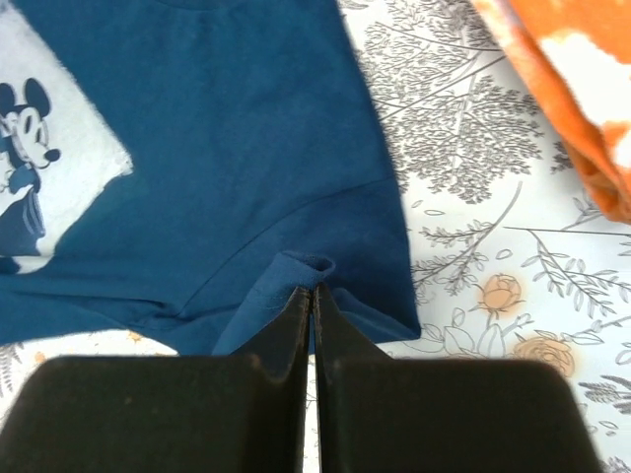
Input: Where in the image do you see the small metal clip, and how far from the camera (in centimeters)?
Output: I don't see any small metal clip in this image.
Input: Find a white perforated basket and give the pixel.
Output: I don't see a white perforated basket.
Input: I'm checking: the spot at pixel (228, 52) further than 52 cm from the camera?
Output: no
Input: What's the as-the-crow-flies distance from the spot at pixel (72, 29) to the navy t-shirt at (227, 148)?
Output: Close to 14.8 cm.
